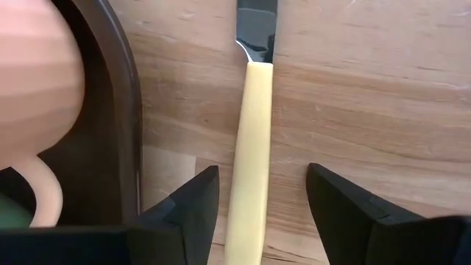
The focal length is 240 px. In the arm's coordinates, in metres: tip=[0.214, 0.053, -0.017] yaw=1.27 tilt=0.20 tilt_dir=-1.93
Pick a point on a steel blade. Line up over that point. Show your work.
Steel blade: at (257, 29)
Where the gripper would land: (263, 174)
Error right in the picture ≈ -0.003 m
Error up in the picture ≈ 0.061 m
Picture right, in the arm's axes = (cos(yaw), sin(yaw)) = (cos(1.27), sin(1.27)) = (0.296, 0.955)
Picture up, in the arm's axes = (-sin(yaw), cos(yaw)) = (-0.955, 0.296)
Move = error right × picture right + error up × picture up = -0.003 × (0.296, 0.955) + 0.061 × (-0.955, 0.296) = (-0.059, 0.015) m
New position = tip + move = (0.214, 0.053) + (-0.059, 0.015) = (0.155, 0.068) m
Distance to move = √((-0.059)² + 0.015²) = 0.061 m
Lined up before moving (within 0.02 m)? 0.061 ≥ 0.02, so no
